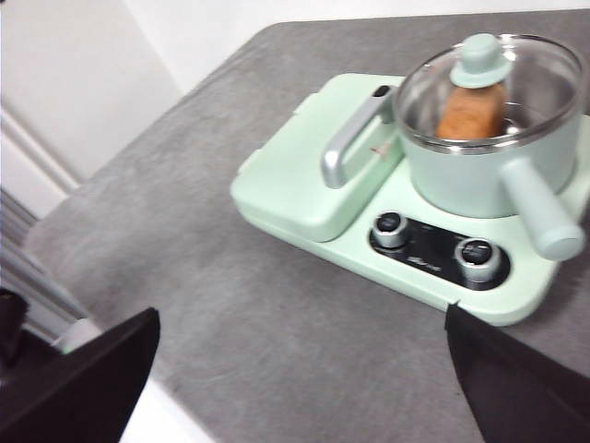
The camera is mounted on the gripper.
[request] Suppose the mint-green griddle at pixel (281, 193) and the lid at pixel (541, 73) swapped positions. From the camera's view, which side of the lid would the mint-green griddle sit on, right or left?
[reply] right
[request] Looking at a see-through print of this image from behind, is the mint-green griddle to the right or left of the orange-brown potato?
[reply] right
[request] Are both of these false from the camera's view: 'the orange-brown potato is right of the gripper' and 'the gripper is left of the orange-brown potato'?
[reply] no
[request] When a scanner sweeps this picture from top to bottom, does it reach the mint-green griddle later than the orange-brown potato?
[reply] yes
